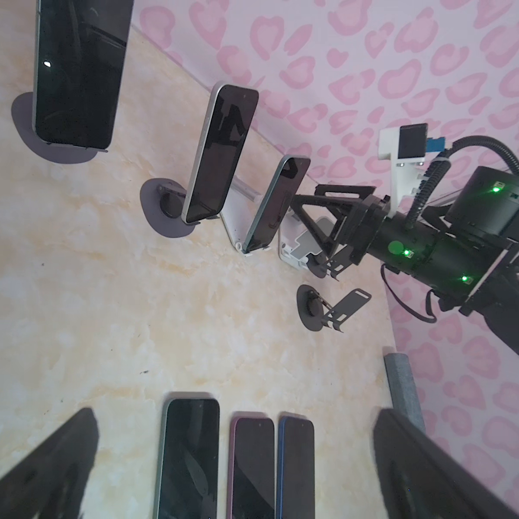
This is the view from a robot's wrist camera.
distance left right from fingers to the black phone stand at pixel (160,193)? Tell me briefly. 10.2 centimeters to the left, roughly.
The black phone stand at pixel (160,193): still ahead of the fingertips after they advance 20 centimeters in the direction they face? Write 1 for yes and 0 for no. 1
